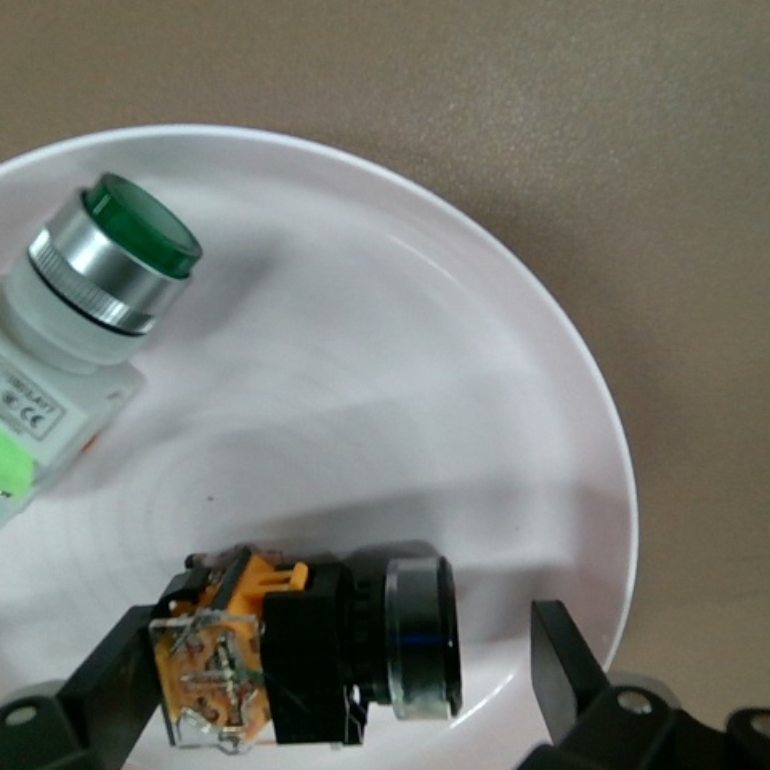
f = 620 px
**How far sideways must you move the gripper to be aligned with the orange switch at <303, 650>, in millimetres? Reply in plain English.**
8 mm to the left, roughly.

